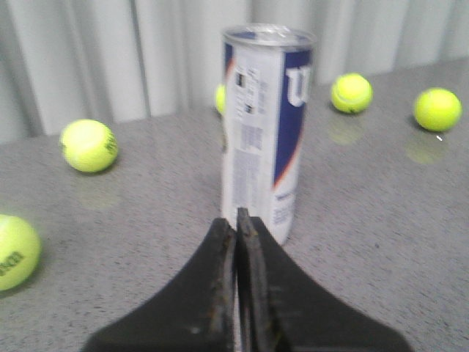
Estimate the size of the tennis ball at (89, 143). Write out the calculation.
Actual size ≈ 6.7 cm
Opposite edges: (89, 119), (89, 171)
Size in the image = 171 - 119 = 52 px
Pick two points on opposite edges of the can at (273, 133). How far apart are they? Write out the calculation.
Actual size ≈ 6.3 cm
Opposite edges: (225, 130), (301, 136)
Size in the image = sqrt((301 - 225)^2 + (136 - 130)^2) = 76 px
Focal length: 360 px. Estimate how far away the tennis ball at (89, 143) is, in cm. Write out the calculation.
Distance = focal length * actual size / size in the image = 360 * 6.7 / 52 = 46.4 cm
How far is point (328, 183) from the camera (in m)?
0.464
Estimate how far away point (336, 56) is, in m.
0.762
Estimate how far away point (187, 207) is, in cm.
43.0
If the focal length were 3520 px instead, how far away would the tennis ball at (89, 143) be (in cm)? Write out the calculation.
Distance = focal length * actual size / size in the image = 3520 * 6.7 / 52 = 453.5 cm
